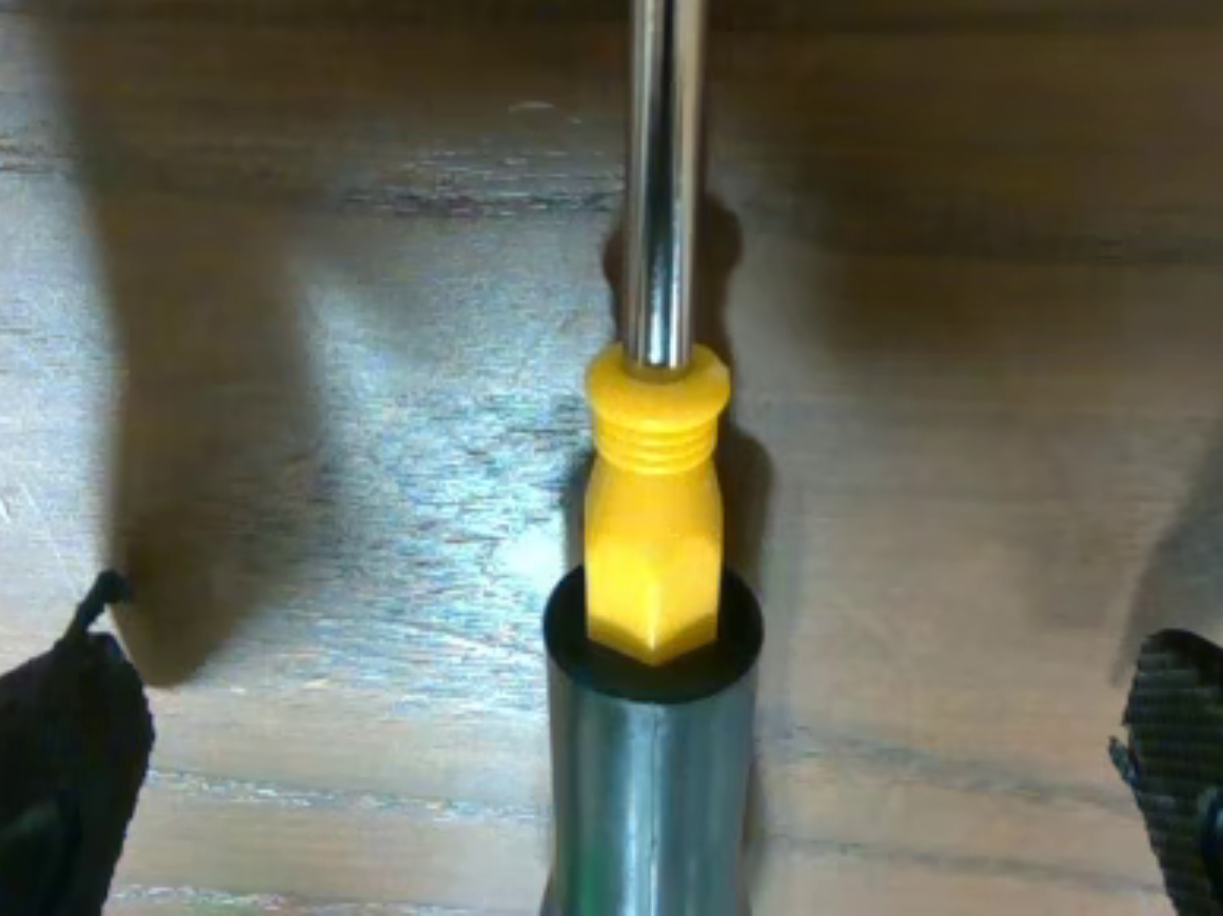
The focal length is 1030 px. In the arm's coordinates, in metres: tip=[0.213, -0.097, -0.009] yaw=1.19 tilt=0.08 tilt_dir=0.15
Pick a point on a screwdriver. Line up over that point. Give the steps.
Screwdriver: pixel (652, 617)
Going straight down, the gripper lands at: (623, 719)
Gap right in the image ≈ 0.003 m
Gap up in the image ≈ 0.020 m
Image right, in the arm's axes = (cos(yaw), sin(yaw)) = (cos(1.19), sin(1.19)) = (0.372, 0.928)
Image up, in the arm's axes = (-sin(yaw), cos(yaw)) = (-0.928, 0.372)
Move = gap right × image right + gap up × image up = 0.003 × (0.372, 0.928) + 0.020 × (-0.928, 0.372) = (-0.017, 0.010) m
New position = tip + move = (0.213, -0.097) + (-0.017, 0.010) = (0.196, -0.087) m
Distance to move = √((-0.017)² + 0.010²) = 0.01972 m
Lined up already (within 0.02 m)? 0.01972 < 0.02, so yes
